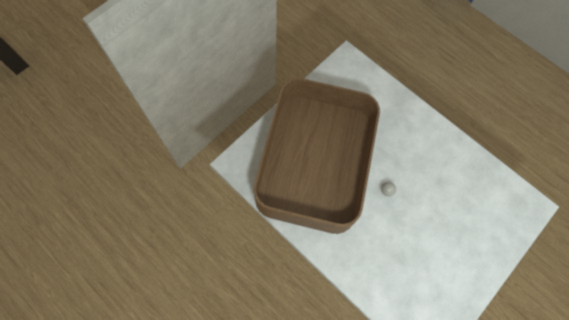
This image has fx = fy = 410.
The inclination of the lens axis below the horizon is 70 deg.
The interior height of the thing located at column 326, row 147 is 93 millimetres.
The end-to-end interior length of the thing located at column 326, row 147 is 359 millimetres.
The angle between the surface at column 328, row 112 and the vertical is 90 deg.
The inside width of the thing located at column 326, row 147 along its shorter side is 257 millimetres.
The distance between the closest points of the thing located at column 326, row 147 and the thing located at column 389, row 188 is 50 millimetres.
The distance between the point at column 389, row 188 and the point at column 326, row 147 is 203 millimetres.
